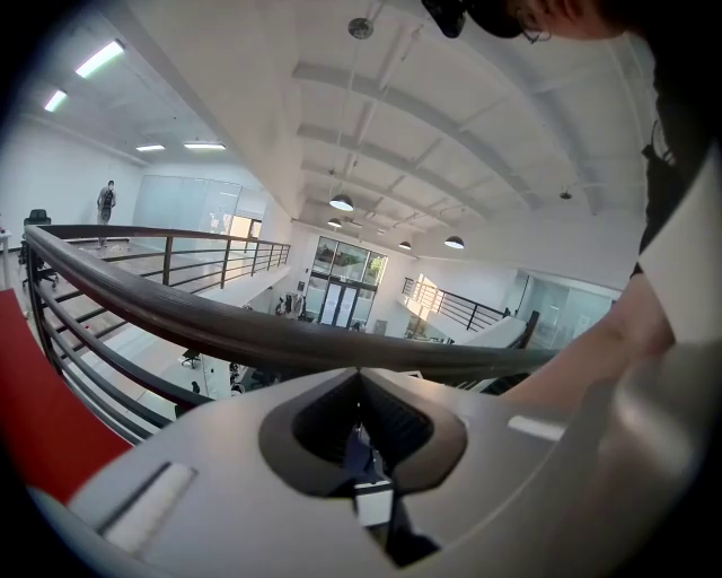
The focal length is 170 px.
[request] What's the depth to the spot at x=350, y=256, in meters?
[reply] About 7.891 m.
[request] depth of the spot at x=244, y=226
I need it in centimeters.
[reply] About 431.7 cm.
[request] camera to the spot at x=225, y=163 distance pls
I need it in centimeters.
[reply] About 333.6 cm.
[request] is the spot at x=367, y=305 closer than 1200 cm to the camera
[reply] Yes.
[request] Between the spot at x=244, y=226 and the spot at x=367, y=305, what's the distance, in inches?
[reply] About 248.0 in.
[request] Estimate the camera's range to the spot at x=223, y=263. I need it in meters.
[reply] About 2.217 m.
